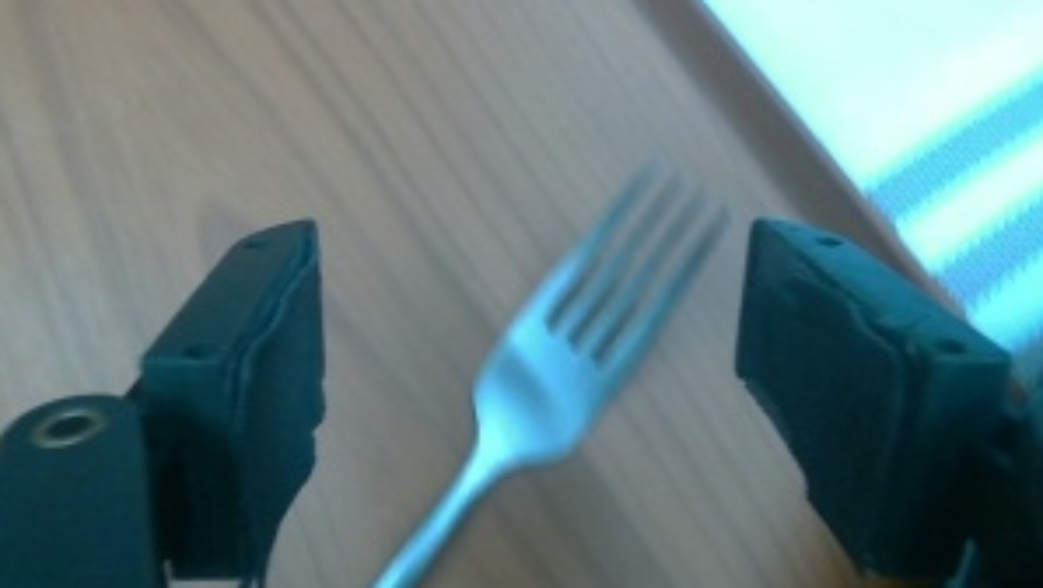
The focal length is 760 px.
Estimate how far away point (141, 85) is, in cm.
17.6
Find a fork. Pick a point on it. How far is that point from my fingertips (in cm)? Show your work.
Where the fingertips would meet: at (524, 271), depth ≈ 11.2 cm
Fork: at (572, 348), depth ≈ 15.9 cm
Forward = object depth − fingertip depth = 15.9 − 11.2 = 4.7 cm
Right of the fingertips ≈ 1.4 cm
Down from the fingertips ≈ 1.9 cm
Total distance = √(forward² + right² + down²) = √(4.7² + 1.4² + 1.9²) = 5.3 cm
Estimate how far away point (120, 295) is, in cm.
16.1
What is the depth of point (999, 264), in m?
0.168
